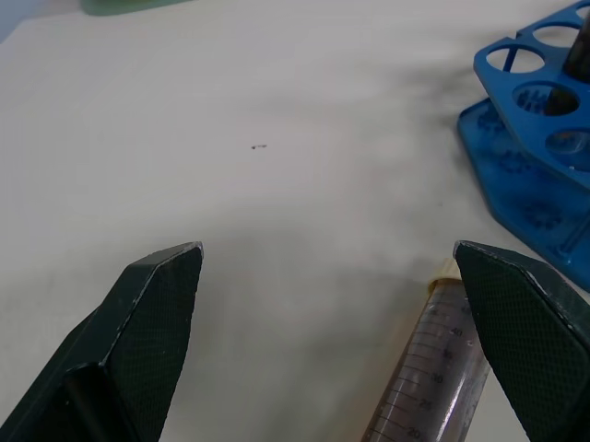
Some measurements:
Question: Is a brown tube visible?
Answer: yes

